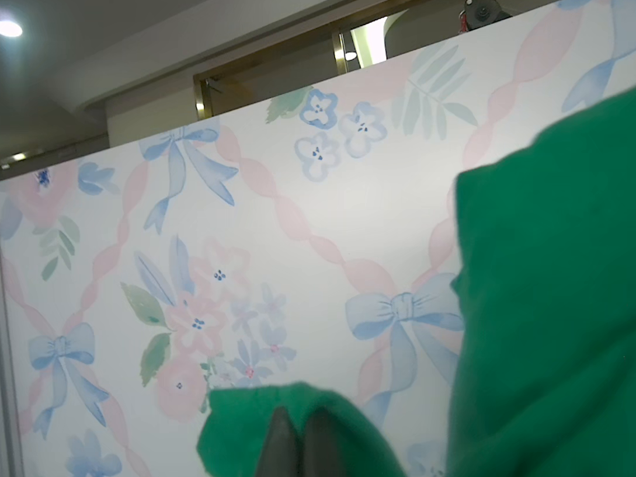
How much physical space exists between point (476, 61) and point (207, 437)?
18.31 inches

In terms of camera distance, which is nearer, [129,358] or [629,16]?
[629,16]

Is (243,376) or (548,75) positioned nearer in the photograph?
(548,75)

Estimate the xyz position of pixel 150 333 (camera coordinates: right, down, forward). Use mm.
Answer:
(-254, 131, 599)

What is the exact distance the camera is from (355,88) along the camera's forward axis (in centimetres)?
48.4

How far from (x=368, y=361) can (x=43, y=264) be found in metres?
0.556

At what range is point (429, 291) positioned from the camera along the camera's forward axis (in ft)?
1.570

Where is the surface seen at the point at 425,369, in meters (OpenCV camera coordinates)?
(0.125, 0.142, 0.484)

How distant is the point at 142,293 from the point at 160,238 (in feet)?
0.280

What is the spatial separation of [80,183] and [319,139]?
0.404 m

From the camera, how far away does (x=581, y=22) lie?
1.372 ft

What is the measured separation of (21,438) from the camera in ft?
2.250

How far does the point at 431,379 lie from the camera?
48.2 centimetres

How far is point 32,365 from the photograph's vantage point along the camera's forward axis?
2.203ft

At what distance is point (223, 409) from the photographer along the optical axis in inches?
4.48

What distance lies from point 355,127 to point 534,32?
0.221m

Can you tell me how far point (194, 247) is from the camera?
0.569 meters

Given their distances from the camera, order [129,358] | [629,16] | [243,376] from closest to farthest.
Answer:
[629,16], [243,376], [129,358]

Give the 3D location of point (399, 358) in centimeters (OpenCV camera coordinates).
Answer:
(9.6, 13.4, 49.3)

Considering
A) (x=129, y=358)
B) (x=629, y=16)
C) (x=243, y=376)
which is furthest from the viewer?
(x=129, y=358)

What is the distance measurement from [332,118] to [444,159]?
146 millimetres

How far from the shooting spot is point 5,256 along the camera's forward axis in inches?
26.70

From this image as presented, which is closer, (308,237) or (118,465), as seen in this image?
(308,237)
